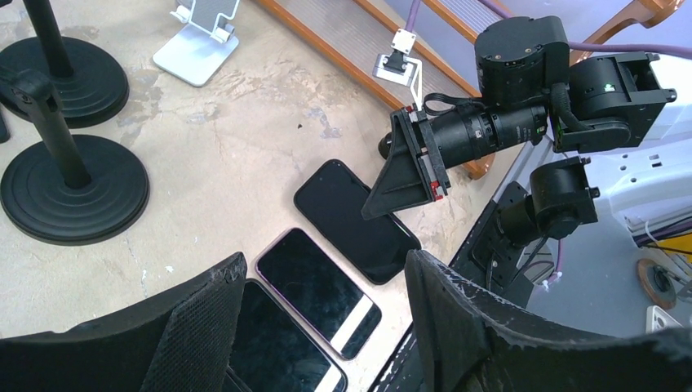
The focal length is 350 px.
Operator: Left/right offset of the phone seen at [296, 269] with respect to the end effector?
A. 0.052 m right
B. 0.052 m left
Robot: B.
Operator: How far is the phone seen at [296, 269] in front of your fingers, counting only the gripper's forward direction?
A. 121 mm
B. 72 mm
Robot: A.
